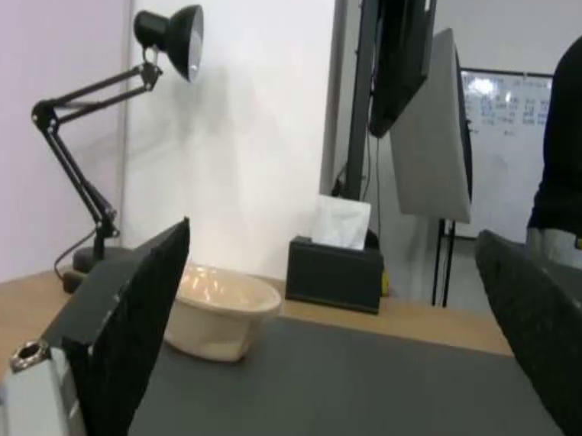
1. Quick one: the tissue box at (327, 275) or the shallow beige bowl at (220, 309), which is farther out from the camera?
the tissue box
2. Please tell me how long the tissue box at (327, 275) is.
about 0.198 meters
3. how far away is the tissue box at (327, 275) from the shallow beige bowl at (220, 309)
about 0.379 meters
